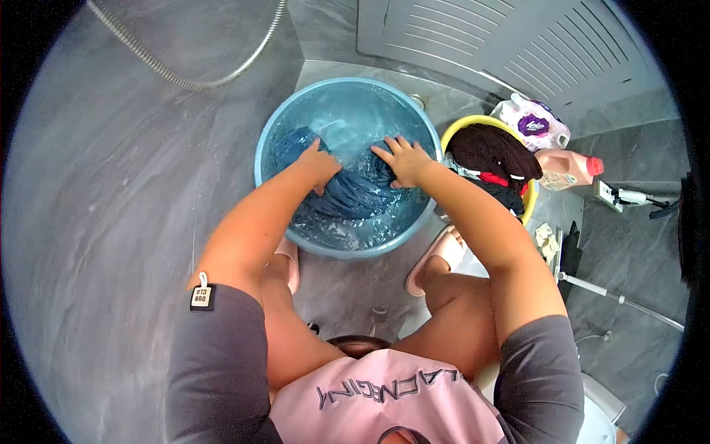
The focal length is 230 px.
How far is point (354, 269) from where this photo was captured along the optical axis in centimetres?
70.7

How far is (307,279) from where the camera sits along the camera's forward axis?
71.1 cm

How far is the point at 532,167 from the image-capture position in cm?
47.9

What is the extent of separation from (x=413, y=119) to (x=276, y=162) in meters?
0.361

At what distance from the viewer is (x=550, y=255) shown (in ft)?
2.299

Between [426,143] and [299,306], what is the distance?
2.071ft

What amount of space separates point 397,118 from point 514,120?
16.72 inches

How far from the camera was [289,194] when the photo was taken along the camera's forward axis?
320mm

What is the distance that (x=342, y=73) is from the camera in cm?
66.6

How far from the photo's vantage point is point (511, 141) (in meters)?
0.493

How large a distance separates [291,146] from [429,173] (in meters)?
0.349

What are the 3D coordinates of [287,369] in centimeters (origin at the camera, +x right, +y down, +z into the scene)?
(-7.2, 16.2, 22.5)

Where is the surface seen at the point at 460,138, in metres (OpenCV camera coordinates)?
(0.314, -0.264, 0.554)

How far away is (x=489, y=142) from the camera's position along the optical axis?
522 mm

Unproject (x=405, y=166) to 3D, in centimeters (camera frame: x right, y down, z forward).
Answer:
(10.8, -12.4, 41.9)

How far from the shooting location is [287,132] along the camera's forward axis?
529mm
